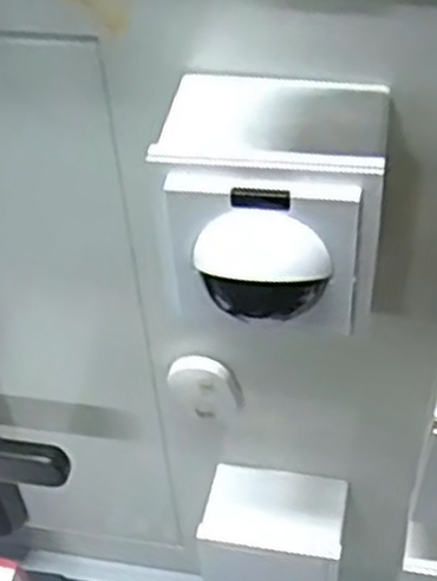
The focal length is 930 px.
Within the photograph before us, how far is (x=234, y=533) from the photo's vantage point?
543 mm

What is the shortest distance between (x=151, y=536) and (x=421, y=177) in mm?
420

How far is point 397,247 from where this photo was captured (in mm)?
436

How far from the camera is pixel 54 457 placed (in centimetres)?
48.0

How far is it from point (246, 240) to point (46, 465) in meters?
0.198

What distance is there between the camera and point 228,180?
0.346 meters

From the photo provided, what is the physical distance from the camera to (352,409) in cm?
60.0

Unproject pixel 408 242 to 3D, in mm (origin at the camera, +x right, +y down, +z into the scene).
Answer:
(86, -21, 432)

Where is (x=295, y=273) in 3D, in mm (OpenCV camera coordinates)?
(29, -6, 353)

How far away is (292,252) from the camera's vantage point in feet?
1.145

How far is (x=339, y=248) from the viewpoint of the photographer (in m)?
0.356

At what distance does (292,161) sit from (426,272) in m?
0.128

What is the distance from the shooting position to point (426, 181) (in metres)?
0.407

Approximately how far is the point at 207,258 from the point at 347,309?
6.3cm

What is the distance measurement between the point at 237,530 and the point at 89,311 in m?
0.289

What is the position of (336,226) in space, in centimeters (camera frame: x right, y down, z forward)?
(4.3, -2.3, 34.9)

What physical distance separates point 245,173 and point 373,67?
2.97 inches

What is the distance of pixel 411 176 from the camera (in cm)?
40.7
